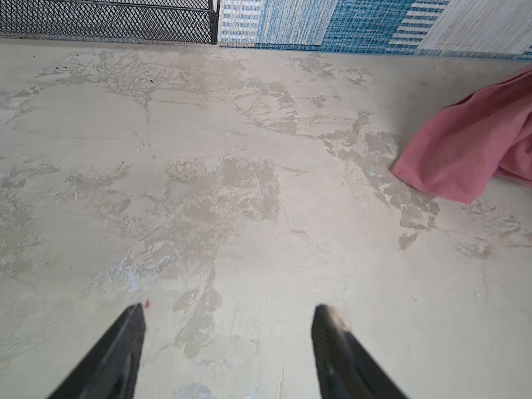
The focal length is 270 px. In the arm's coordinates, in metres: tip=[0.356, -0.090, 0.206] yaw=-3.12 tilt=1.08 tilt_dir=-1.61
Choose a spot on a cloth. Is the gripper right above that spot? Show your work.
Cloth: pixel (496, 133)
Going straight down, the gripper lands at: (202, 352)
Error right in the picture ≈ 0.326 m
Error up in the picture ≈ 0.193 m
Picture right, in the arm's axes = (cos(yaw), sin(yaw)) = (cos(-3.12), sin(-3.12)) = (-1.000, -0.022)
Picture up, in the arm's axes = (-sin(yaw), cos(yaw)) = (0.022, -1.000)
Move = error right × picture right + error up × picture up = 0.326 × (-1.000, -0.022) + 0.193 × (0.022, -1.000) = (-0.322, -0.200) m
Goal = tip + move = (0.356, -0.090) + (-0.322, -0.200) = (0.034, -0.290) m
Length of the move = √((-0.322)² + (-0.200)²) = 0.379 m
Lined up (within 0.02 m)? 0.379 ≥ 0.02, so no
